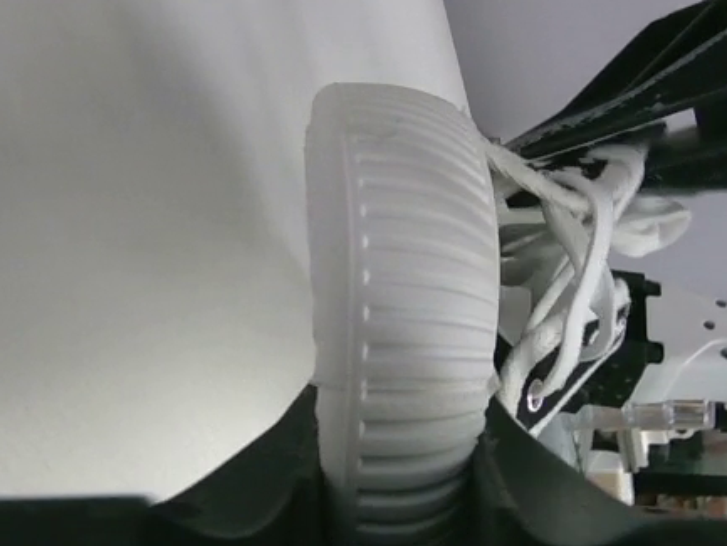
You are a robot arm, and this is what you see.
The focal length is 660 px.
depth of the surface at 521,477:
82 mm
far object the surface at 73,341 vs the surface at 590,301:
the surface at 73,341
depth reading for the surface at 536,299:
166 mm
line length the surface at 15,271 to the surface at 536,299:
154 mm
